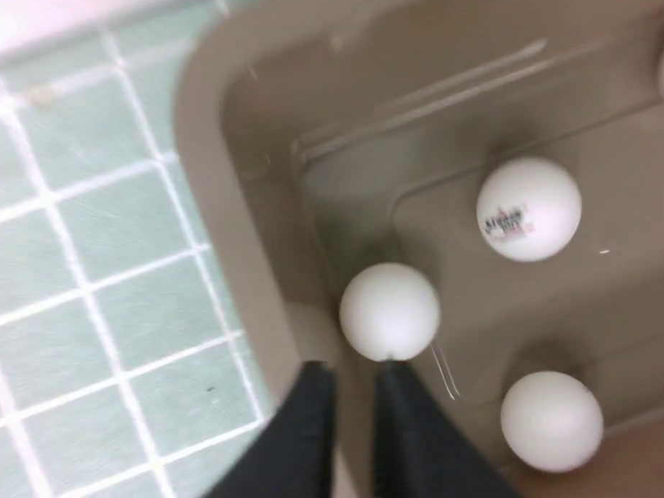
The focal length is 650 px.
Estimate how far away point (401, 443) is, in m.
0.086
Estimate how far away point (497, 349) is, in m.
0.294
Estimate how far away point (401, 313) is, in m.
0.258
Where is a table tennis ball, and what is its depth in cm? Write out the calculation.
Location: (549, 414)
Endpoints: (518, 455), (585, 388)
Apparent size = √((585 − 518)² + (455 − 388)²) = 95 px
Real size ≈ 3.9 cm
Distance from the camera = focal length × real size ÷ apparent size = 650 × 3.9 ÷ 95 = 26.7 cm
